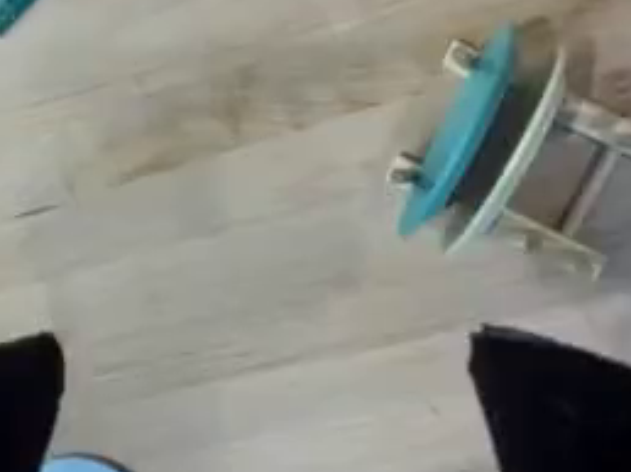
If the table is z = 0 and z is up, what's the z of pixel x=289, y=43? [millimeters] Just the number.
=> 0
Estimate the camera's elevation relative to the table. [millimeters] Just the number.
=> 518
